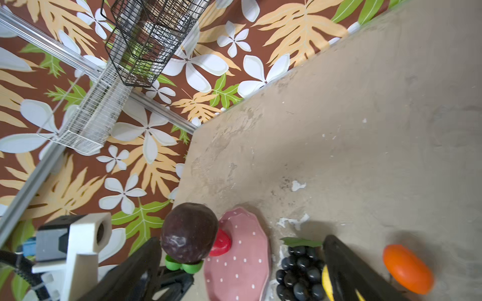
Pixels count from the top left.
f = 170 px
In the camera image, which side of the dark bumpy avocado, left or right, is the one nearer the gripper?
right
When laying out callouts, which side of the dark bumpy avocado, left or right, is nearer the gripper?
right
